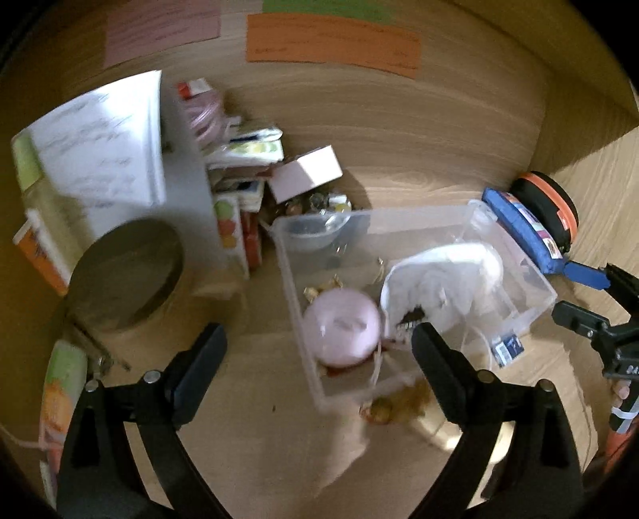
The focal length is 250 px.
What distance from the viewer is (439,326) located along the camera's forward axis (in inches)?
6.68

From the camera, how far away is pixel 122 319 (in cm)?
8.9

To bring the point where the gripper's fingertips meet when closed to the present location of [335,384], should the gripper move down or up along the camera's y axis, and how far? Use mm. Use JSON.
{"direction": "down", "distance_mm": 68}

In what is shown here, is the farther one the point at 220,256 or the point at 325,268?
the point at 325,268

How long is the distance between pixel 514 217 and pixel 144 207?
48.0cm

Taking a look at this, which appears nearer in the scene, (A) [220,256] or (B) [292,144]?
(A) [220,256]

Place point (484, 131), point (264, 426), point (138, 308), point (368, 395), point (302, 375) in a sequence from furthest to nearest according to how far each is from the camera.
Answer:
point (484, 131) → point (302, 375) → point (264, 426) → point (368, 395) → point (138, 308)

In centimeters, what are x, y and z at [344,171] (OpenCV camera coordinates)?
(3.3, -11.4, 31.0)

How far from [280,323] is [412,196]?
275 millimetres

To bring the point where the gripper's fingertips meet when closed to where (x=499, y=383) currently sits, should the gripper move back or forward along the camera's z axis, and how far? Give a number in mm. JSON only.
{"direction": "back", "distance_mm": 74}

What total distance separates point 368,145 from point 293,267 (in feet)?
0.59

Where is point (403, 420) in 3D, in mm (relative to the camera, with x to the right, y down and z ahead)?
(62, 121, 147)

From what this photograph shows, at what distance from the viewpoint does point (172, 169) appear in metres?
0.14

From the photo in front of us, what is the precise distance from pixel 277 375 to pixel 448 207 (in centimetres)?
25.2

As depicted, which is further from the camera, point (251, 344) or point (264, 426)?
point (251, 344)

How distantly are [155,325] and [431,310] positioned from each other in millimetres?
189

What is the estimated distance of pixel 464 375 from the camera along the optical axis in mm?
66

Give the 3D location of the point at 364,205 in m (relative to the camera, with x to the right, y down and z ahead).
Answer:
(0.065, -0.078, 0.348)

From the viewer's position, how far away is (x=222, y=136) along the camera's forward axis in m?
0.17

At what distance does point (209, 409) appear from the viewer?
15.6cm

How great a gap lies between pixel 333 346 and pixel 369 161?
24.4 cm

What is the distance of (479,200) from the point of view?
0.38m

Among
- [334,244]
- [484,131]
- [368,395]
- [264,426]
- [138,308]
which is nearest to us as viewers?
[138,308]

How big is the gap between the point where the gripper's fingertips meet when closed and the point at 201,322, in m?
0.08

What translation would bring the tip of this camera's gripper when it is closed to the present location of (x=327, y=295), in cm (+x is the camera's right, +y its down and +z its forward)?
(0.6, -0.8, 4.9)

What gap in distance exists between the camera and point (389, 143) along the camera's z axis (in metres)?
0.29

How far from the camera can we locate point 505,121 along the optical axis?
0.27 m
